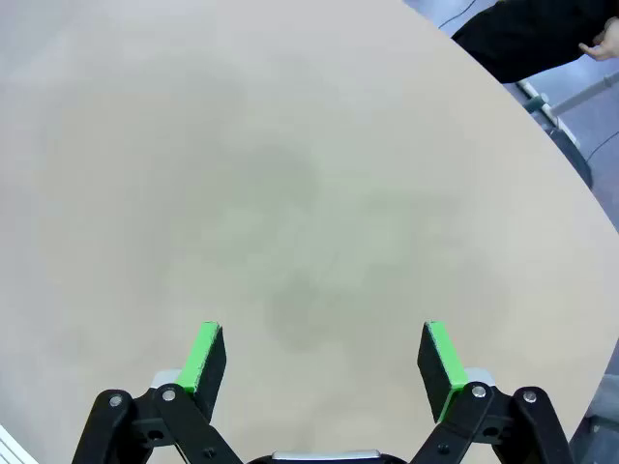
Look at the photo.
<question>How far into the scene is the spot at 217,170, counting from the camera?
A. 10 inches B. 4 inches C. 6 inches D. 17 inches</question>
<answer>A</answer>
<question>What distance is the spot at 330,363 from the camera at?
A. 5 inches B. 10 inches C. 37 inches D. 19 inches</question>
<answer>B</answer>
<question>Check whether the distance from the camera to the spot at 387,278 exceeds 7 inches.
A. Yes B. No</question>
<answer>A</answer>
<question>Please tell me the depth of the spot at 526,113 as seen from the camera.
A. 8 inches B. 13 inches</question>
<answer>B</answer>
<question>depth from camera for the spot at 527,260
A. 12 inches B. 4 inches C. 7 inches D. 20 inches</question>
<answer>A</answer>
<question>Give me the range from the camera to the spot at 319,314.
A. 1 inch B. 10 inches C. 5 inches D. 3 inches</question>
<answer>B</answer>
